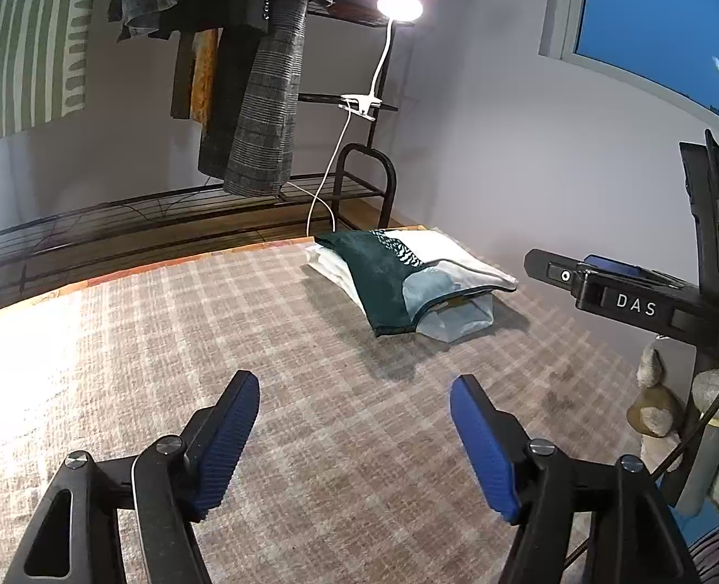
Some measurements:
> Using depth, how far is pixel column 551, row 129 from pixel column 281, row 365? Tell me briefly.
Best guess: 43.2 inches.
> Guess how far pixel column 273, row 566 is from the lens. Tell me briefly.
7.3 inches.
> How far off is pixel column 551, row 129 from whoever took this picture? Tell me briefly.
Somewhere near 35.5 inches.
> Tell me how far into the scene pixel column 140, row 49 sits, measured from the camera. Tell me briefly.
About 32.3 inches.
> Does the camera see pixel column 588, row 82 from a shorter distance than pixel column 110, row 376?
nope
> Between pixel column 441, row 422 and pixel column 110, row 376, how far is it? Tell me briefly.
Somewhere around 14.0 inches.
> How far back from the lens is pixel column 281, row 365? Tell me briefly.
13.9 inches or so.
> How far is it from pixel column 588, row 82 over to pixel column 273, row 566? Tell me briefly.
They're about 51.1 inches apart.
